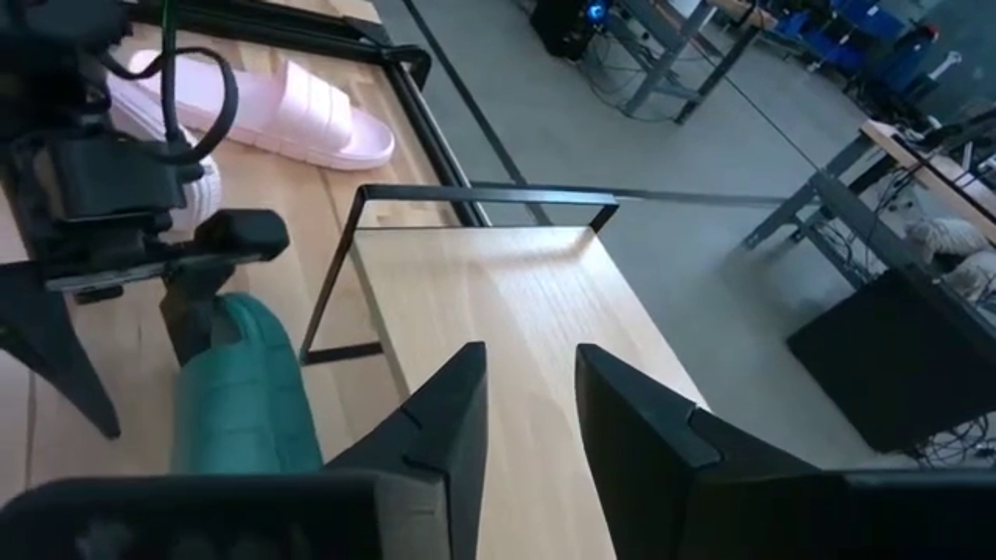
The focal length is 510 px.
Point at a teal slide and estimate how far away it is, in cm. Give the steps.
Location: (243, 433)
Edges: (178, 384), (302, 384)
Size in the image = 302 − 178 = 124 px
Actual size ≈ 6.4 cm
Distance = focal length × actual size / size in the image = 510 × 6.4 / 124 = 26.3 cm
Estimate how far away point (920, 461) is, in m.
2.189
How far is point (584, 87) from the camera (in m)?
3.241
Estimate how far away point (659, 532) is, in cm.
6.9
